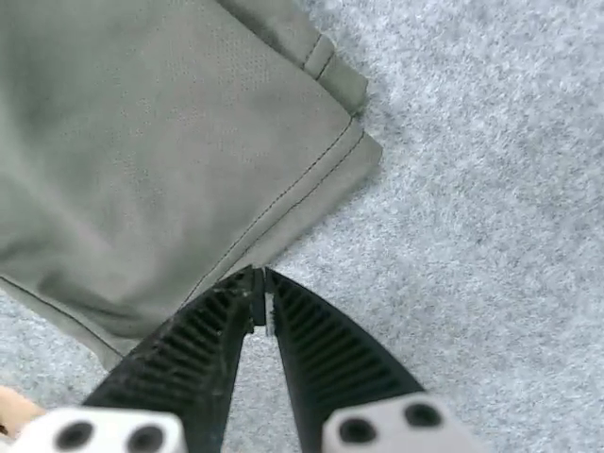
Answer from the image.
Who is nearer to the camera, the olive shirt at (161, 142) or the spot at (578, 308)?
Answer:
The olive shirt at (161, 142).
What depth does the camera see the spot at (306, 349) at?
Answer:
9.9 cm.
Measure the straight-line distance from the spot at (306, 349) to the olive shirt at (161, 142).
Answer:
11.9 cm.
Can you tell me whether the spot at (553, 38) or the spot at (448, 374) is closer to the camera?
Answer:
The spot at (553, 38).
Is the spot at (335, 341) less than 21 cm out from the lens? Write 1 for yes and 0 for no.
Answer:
1
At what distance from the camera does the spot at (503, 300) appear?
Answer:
21.4 cm.
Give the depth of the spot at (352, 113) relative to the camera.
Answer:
17.5 cm.
